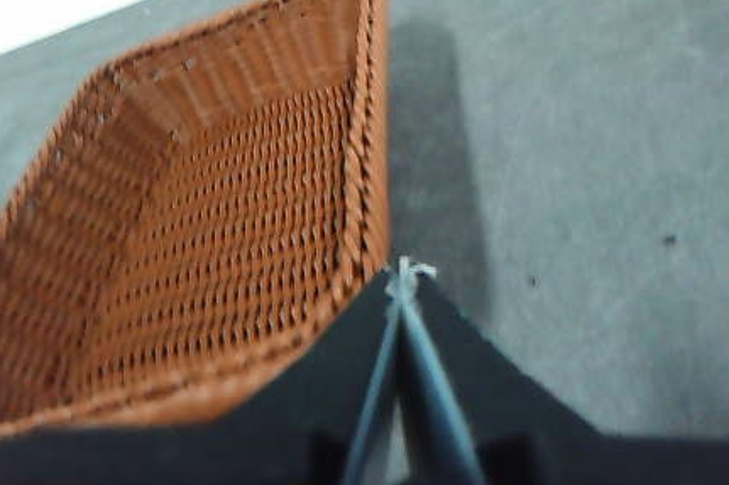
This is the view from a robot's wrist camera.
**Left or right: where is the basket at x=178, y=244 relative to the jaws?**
left

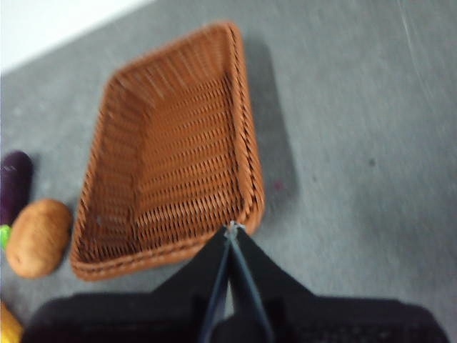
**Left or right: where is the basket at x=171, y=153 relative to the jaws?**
left

